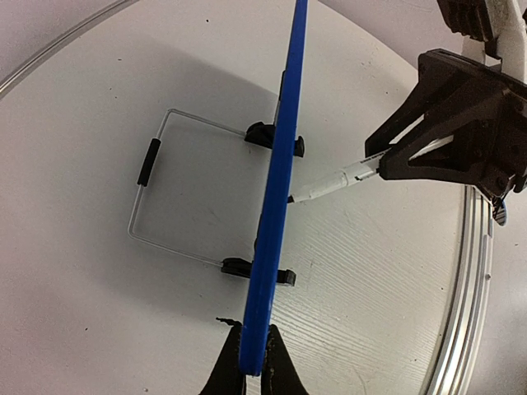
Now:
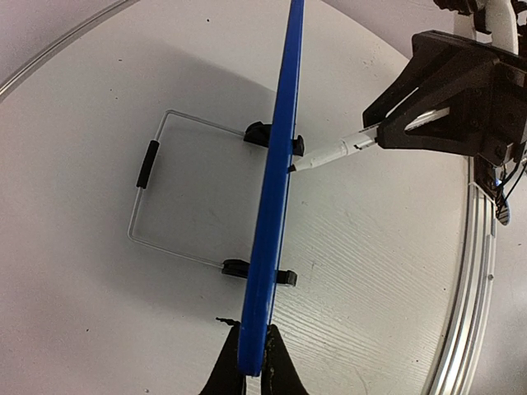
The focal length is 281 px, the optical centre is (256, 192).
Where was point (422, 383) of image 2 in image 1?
[420, 382]
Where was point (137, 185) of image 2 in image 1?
[138, 183]
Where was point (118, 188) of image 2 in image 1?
[118, 187]
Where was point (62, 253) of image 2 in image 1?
[62, 252]
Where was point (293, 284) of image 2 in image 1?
[292, 283]
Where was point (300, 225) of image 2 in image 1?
[299, 224]
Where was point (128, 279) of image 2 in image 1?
[128, 277]
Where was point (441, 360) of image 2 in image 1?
[439, 359]
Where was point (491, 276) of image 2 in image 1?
[488, 276]
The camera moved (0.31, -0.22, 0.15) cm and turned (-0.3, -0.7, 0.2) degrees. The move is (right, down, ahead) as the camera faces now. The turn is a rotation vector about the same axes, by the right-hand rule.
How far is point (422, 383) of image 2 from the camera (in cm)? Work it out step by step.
In image 1: (420, 382)
Lens distortion: too large to triangulate
Depth ~ 26.9 cm
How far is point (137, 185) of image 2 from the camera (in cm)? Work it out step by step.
In image 1: (138, 183)
Lens distortion: too large to triangulate
Depth ~ 27.3 cm
